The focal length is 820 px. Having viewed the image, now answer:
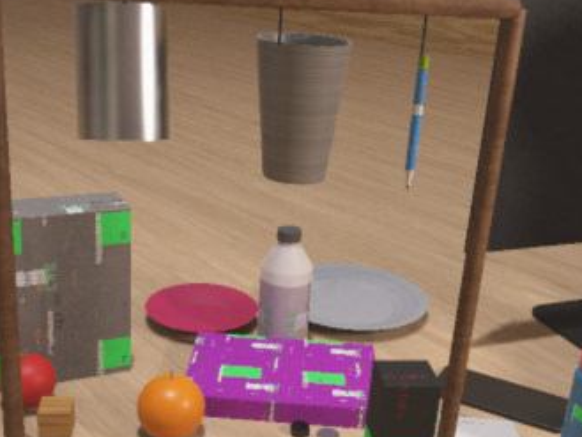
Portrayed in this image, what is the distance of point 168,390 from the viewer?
0.819 metres

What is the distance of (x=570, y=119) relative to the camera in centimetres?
100.3

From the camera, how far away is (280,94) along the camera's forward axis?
0.619 m

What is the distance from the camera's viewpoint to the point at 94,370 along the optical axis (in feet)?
3.107

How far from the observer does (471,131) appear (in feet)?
7.632

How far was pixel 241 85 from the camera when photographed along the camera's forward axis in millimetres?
2752
